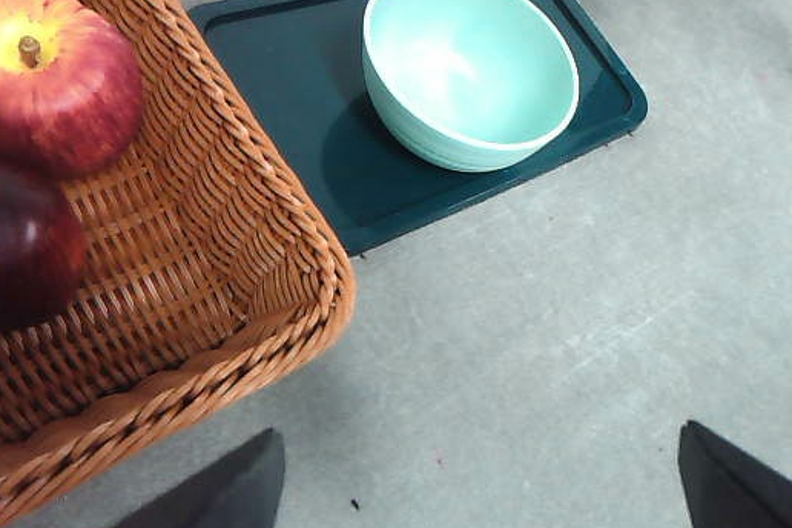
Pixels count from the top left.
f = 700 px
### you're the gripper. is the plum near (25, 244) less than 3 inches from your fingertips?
No

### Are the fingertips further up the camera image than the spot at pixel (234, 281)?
No

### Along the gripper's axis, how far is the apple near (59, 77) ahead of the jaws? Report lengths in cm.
16.4 centimeters

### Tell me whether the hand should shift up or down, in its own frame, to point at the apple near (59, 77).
Up

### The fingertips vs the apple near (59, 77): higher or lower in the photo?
Lower

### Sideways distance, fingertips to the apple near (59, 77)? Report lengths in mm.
Left 159 millimeters

